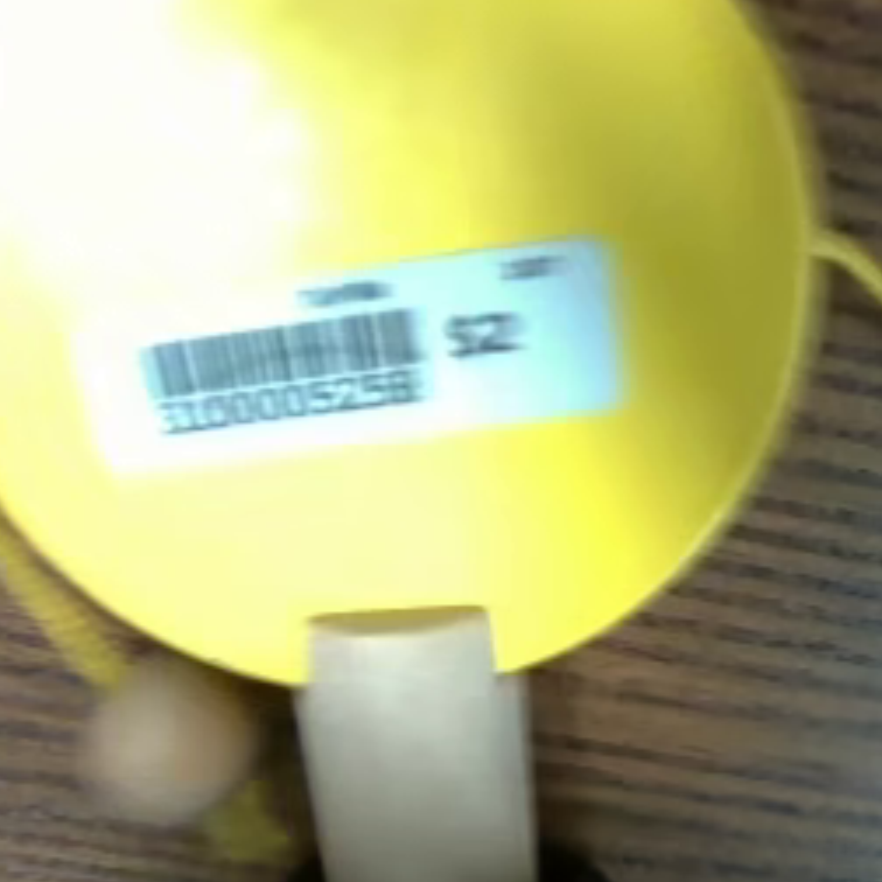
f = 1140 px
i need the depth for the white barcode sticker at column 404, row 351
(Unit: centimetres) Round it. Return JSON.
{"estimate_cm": 7}
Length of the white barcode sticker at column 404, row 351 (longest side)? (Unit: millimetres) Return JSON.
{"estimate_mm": 32}
